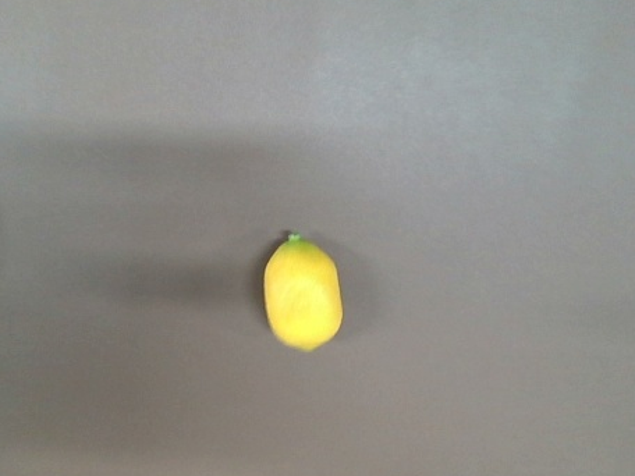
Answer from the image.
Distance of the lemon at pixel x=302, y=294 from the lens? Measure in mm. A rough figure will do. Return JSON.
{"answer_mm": 402}
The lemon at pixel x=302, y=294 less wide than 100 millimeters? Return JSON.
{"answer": true}
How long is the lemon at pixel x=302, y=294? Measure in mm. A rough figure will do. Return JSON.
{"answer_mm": 86}
